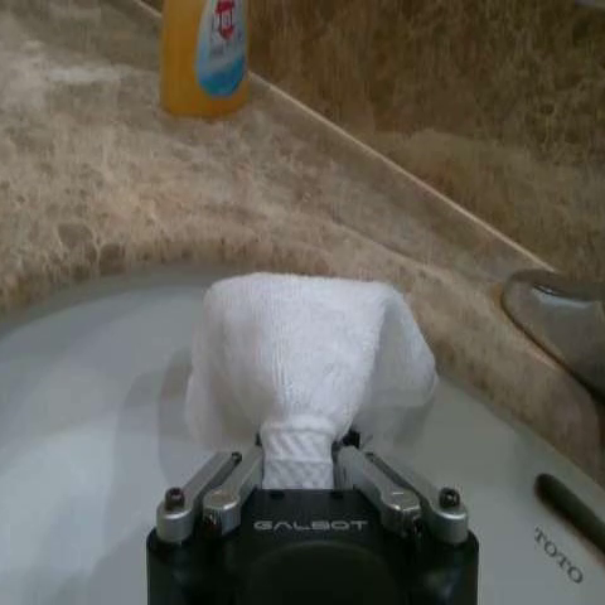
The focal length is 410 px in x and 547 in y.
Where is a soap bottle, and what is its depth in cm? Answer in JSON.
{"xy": [203, 51], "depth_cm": 32.8}
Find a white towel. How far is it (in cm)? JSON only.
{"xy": [299, 356], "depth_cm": 17.4}
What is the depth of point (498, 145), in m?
0.28
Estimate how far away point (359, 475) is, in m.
0.14
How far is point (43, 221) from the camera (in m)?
0.22
